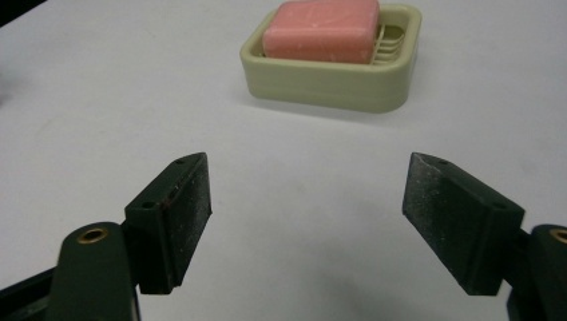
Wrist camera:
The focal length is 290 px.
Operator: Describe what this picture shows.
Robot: A pink bar of soap sits in a pale green dish on a plain surface, with two black gripper fingers in the foreground.
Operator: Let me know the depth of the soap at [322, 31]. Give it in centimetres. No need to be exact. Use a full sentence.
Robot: From the lens, the soap at [322, 31] is about 19 centimetres away.
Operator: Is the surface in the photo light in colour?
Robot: Yes, the surface is a pale whitish grey.
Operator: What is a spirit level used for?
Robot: It is used to check whether a surface is level or upright.
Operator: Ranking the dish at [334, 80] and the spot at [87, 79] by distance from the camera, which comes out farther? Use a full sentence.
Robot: In this photo, of the dish at [334, 80] and the spot at [87, 79], the more distant one is the spot at [87, 79].
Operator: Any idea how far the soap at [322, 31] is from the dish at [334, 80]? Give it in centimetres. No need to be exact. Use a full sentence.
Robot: The soap at [322, 31] and the dish at [334, 80] sit about 3 centimetres from each other.
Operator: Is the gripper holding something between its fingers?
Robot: No, there is nothing between the gripper's fingers.
